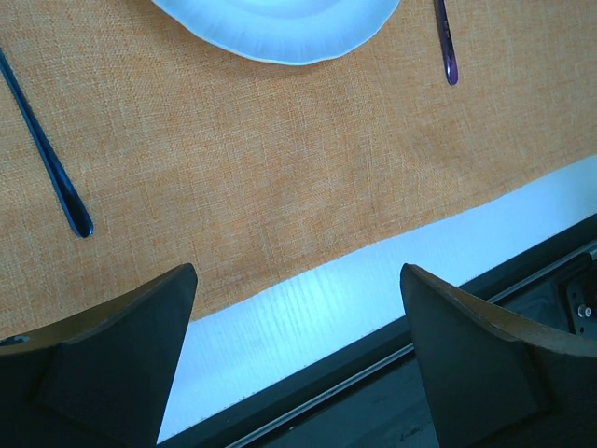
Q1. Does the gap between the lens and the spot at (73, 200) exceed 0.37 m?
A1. nope

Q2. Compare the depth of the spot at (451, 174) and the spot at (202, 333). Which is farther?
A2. the spot at (451, 174)

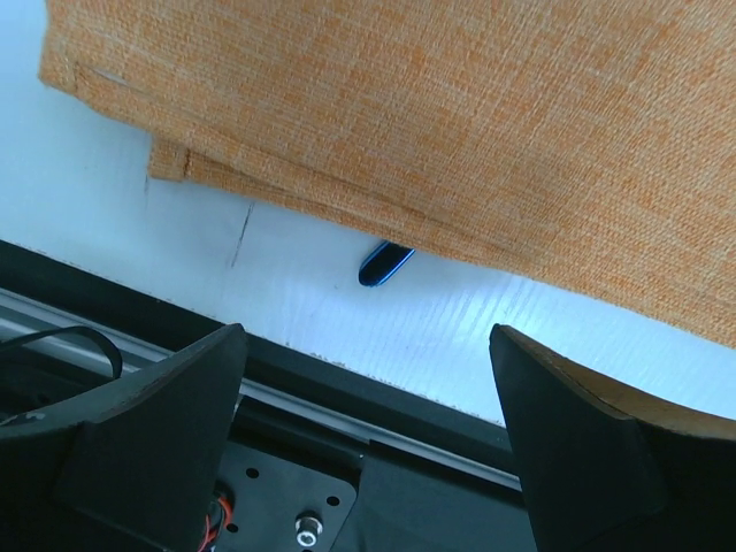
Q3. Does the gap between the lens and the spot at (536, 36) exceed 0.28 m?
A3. nope

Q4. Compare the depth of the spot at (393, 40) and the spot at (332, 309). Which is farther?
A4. the spot at (332, 309)

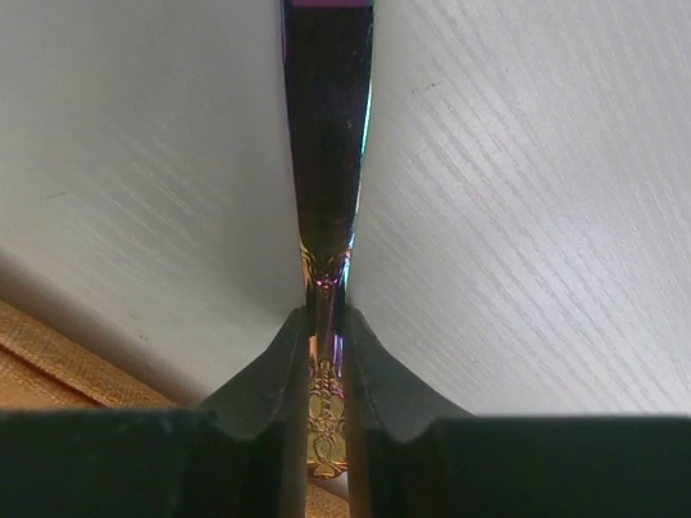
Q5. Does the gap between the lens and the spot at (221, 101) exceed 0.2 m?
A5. nope

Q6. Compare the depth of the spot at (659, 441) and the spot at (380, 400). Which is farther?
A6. the spot at (380, 400)

